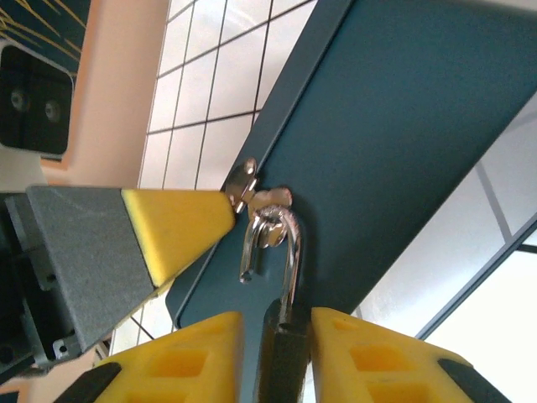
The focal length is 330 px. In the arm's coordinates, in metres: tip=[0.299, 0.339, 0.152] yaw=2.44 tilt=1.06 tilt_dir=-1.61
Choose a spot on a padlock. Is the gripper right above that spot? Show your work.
Padlock: pixel (282, 357)
Spot straight below the gripper: (462, 313)
Error right in the picture ≈ 0.015 m (measured parallel to the ground, though from here the point appears left of the landing spot)
Error up in the picture ≈ -0.005 m
Picture right, in the arm's axes = (cos(yaw), sin(yaw)) = (cos(2.44), sin(2.44)) = (-0.764, 0.645)
Picture up, in the arm's axes = (-sin(yaw), cos(yaw)) = (-0.645, -0.764)
Move = error right · picture right + error up · picture up = 0.015 · (-0.764, 0.645) + (-0.005) · (-0.645, -0.764) = (-0.008, 0.013) m
Goal = tip + move = (0.299, 0.339) + (-0.008, 0.013) = (0.291, 0.352) m
Length of the move = √((-0.008)² + 0.013²) = 0.015 m
Lined up (within 0.02 m)? 0.015 < 0.02, so yes
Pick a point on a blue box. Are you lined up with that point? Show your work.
Blue box: pixel (394, 126)
Spot straight below the gripper: (462, 313)
Error right in the picture ≈ 0.036 m (measured parallel to the ground, though from here the point appears left of the landing spot)
Error up in the picture ≈ 0.053 m
Picture right, in the arm's axes = (cos(yaw), sin(yaw)) = (cos(2.44), sin(2.44)) = (-0.764, 0.645)
Picture up, in the arm's axes = (-sin(yaw), cos(yaw)) = (-0.645, -0.764)
Move = error right · picture right + error up · picture up = 0.036 · (-0.764, 0.645) + 0.053 · (-0.645, -0.764) = (-0.062, -0.017) m
Goal = tip + move = (0.299, 0.339) + (-0.062, -0.017) = (0.237, 0.322) m
Length of the move = √((-0.062)² + (-0.017)²) = 0.064 m
Lined up (within 0.02 m)? 0.064 ≥ 0.02, so no
